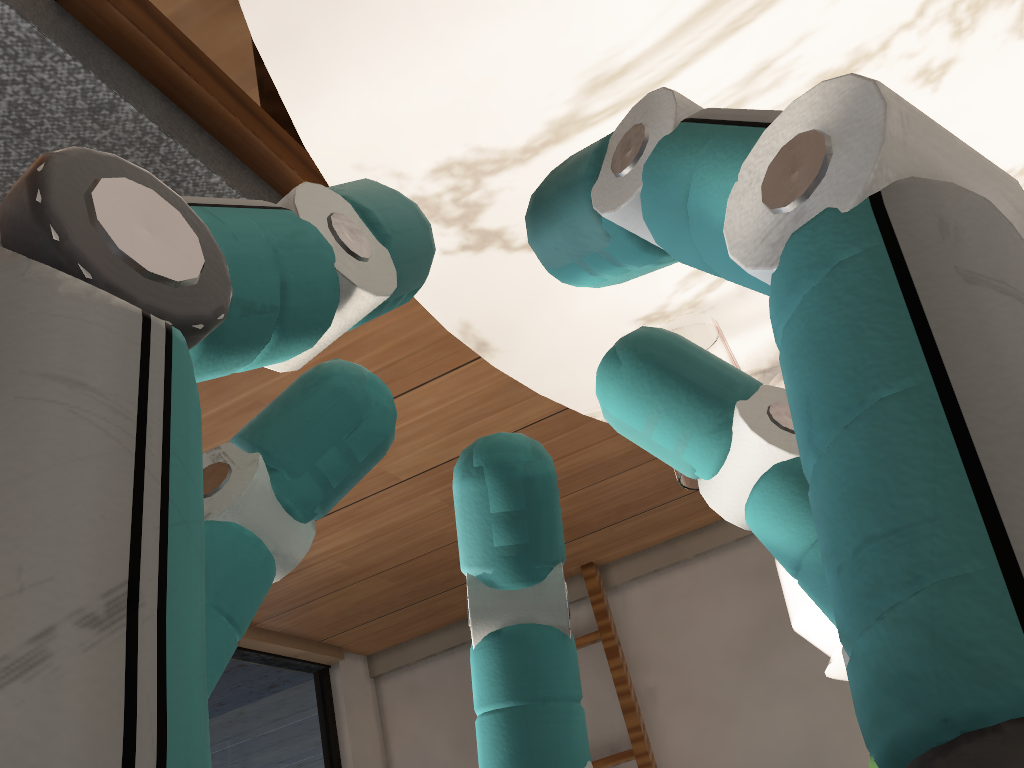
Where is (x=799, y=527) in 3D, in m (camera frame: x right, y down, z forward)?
(0.039, 0.019, 0.123)

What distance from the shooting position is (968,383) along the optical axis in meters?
0.053

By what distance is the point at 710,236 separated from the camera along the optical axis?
86 mm

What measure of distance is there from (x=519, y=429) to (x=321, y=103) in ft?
6.584

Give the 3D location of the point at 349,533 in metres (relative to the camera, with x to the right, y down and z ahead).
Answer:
(-0.483, 0.444, 2.708)

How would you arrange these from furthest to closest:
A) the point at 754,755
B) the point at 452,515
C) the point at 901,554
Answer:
the point at 754,755, the point at 452,515, the point at 901,554

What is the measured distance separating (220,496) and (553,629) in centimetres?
5.7

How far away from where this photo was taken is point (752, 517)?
0.131 meters

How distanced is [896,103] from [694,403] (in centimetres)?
7.1

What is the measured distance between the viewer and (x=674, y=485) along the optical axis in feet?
9.812

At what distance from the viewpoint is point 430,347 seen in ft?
6.478

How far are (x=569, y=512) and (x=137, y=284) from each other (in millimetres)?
2948

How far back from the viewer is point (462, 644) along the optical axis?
3669 mm

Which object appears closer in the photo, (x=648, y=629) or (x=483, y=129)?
(x=483, y=129)

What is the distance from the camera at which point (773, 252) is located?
72 mm

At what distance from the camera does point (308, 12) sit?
1.209 ft

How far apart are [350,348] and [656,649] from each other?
6.475ft

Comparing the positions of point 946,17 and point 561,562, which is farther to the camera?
point 946,17

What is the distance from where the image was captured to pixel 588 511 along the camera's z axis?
118.42 inches

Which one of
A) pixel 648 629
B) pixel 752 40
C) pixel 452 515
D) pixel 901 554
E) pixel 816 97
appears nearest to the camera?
pixel 901 554

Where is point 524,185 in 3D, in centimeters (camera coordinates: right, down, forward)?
(0.7, -10.6, 48.4)

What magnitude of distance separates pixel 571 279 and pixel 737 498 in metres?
0.041

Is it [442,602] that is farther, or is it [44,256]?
[442,602]
